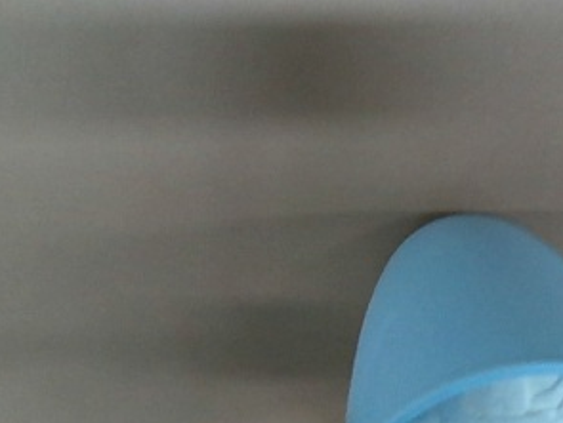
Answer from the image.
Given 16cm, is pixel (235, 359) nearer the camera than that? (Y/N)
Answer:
N
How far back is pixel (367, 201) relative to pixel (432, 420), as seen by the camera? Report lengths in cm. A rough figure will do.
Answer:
4cm
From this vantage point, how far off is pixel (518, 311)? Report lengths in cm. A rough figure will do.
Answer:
15cm
